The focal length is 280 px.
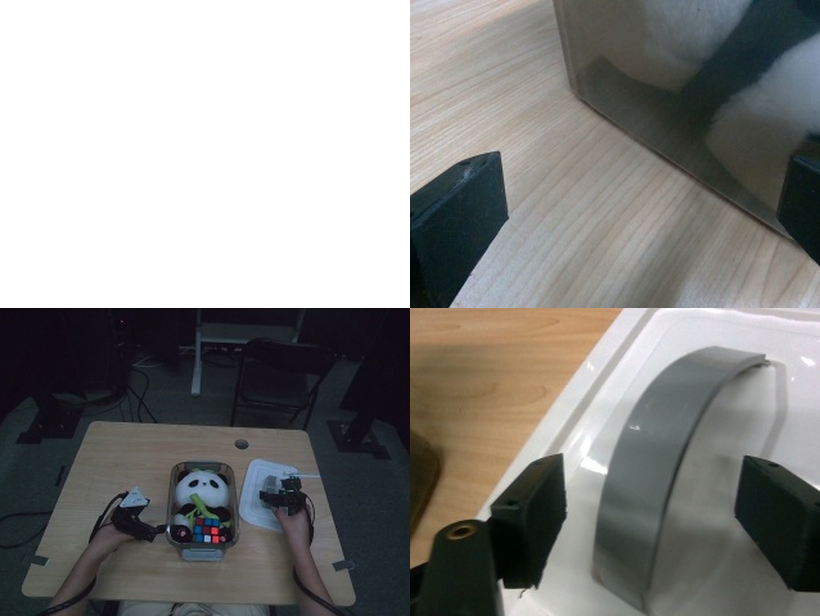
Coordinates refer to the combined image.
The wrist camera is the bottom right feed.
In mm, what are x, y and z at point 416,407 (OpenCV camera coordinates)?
(-149, -41, 211)

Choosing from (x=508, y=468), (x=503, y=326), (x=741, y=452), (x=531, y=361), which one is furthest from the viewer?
(x=503, y=326)

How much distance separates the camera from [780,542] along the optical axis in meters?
0.072

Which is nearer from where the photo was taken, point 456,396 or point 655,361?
point 655,361

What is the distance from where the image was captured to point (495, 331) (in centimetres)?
22.4

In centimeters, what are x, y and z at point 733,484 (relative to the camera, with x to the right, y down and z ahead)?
(4.7, 0.9, 10.9)

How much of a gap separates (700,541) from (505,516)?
0.082 m

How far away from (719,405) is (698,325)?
62 mm

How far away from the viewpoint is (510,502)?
6.9cm

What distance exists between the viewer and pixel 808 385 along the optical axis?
0.130 m

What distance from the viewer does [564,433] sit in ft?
0.529

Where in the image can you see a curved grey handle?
[660, 475]

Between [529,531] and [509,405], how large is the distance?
5.37 inches

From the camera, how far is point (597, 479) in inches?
5.62

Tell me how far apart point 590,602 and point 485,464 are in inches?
3.99

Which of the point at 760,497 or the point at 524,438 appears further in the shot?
the point at 524,438

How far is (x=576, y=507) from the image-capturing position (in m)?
0.140

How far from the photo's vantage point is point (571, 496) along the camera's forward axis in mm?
143
